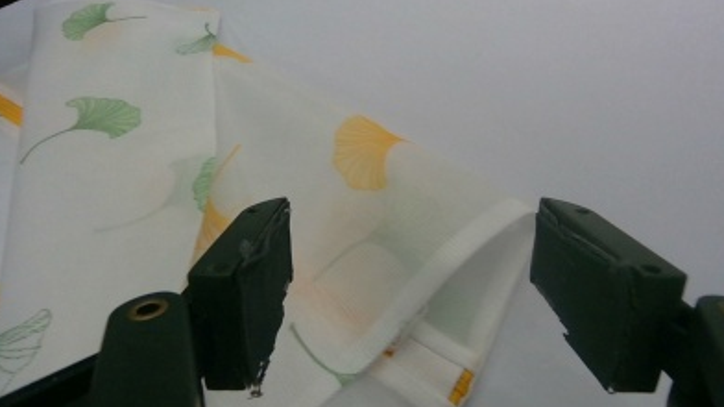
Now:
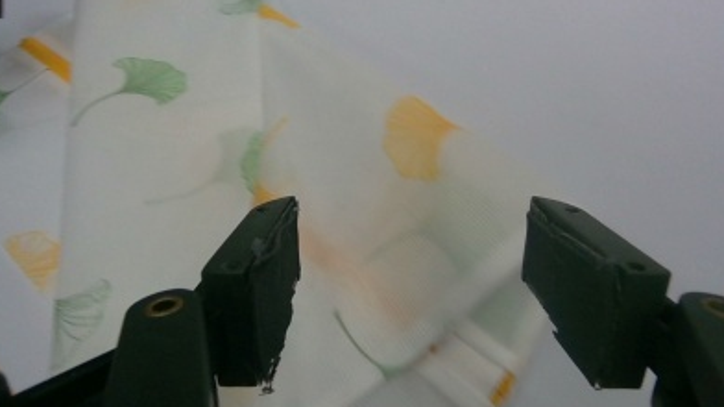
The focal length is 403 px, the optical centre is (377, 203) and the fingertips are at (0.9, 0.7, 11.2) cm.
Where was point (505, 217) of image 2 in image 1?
[453, 218]
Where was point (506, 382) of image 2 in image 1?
[467, 380]
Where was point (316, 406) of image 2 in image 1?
out of view
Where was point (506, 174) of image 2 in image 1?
[454, 181]
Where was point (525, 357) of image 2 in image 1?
[483, 355]
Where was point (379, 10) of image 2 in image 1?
[328, 43]
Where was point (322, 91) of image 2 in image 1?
[274, 117]
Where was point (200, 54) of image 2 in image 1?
[155, 90]
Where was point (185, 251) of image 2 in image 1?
[134, 276]
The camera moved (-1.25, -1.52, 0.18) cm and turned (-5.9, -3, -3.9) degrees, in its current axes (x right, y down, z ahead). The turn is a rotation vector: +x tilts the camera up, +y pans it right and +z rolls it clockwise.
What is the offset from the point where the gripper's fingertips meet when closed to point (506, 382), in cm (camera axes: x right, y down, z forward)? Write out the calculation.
Match in image 1: (467, 380)
Lens distortion: small
Without the rotation = (467, 380) rotated by (5.9, 3, 3.9) degrees = (475, 340)
Parallax in y = 340 - 382 = -42 px
Pixels from centre = 340 - 203 = 137 px
Depth = (focal length * move down - pixels from centre * move ahead) / parallax = (403 * (-1.52) - 137 * 0.18) / (-42) = (-612.56 - 24.66) / (-42) = -637.22 / (-42) = 15.2 cm
Right of the camera = (x - centre x) * depth / focal length = (506 - 377) * 15.2 / 403 = 4.9 cm
Down from the camera = (y - centre y) * depth / focal length = (382 - 203) * 15.2 / 403 = 6.8 cm
From the fingertips = (right, down, depth) - fingertips = (4.9, 6.8, 15.2) - (0.9, 0.7, 11.2) = (4.0, 6.1, 4.0) cm
Between the fingers? no
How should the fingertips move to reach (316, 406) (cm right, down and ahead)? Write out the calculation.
Match in image 1: out of view, so can't triangulate
Depth by eye ≈ 15.1 cm
Right of the camera = (x - centre x) * depth / focal length = (316 - 377) * 15.1 / 403 = -2.3 cm
Down from the camera = (y - centre y) * depth / focal length = (406 - 203) * 15.1 / 403 = 7.6 cm
From the fingertips = (right, down, depth) - fingertips = (-2.3, 7.6, 15.1) - (0.9, 0.7, 11.2) = (-3.2, 6.9, 3.9) cm
Between the fingers? no
